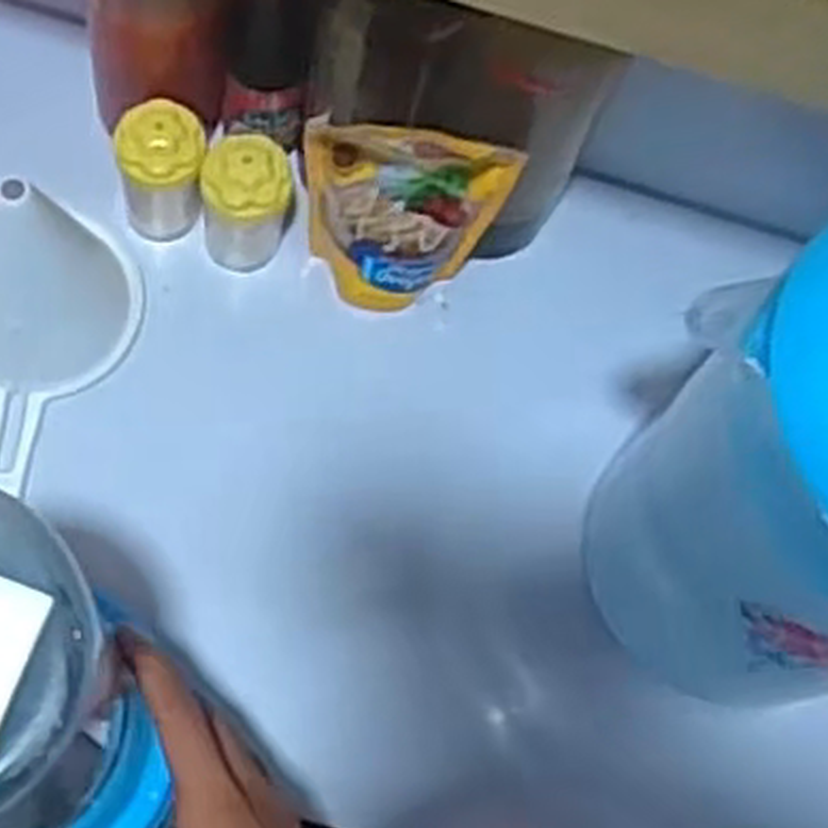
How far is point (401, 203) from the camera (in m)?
0.615
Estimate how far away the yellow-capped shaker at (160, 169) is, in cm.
67.2
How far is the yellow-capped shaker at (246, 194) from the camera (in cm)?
66.2
